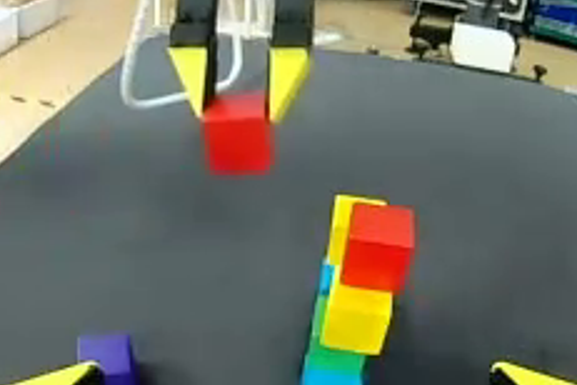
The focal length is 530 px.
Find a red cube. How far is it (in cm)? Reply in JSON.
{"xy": [380, 243], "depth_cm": 23.5}
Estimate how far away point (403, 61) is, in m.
0.759
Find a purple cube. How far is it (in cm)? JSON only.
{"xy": [96, 348], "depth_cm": 27.1}
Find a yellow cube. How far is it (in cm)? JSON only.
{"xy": [358, 318], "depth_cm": 24.3}
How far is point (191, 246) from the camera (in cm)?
39.6
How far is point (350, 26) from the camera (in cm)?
344.5
